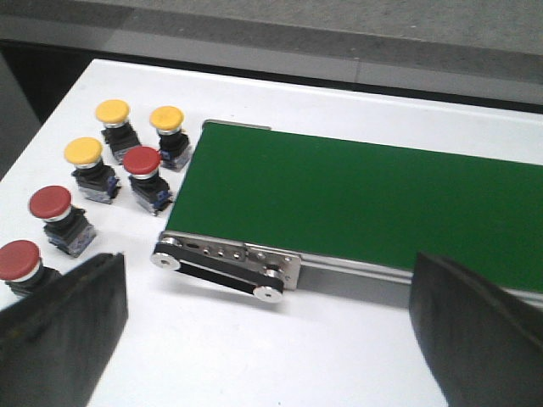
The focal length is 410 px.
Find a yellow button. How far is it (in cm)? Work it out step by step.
Location: (166, 118)
Edges: (150, 118), (183, 118)
Size in the image = 183 - 150 = 33 px
Actual size ≈ 3.7 cm
Depth = focal length · actual size / size in the image = 410 · 3.7 / 33 = 46.0 cm
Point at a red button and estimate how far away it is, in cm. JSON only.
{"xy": [19, 254], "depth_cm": 35.5}
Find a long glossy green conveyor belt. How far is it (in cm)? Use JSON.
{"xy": [376, 203], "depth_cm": 40.7}
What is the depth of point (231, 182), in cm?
42.1
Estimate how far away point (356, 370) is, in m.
0.38
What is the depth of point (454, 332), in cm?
8.9
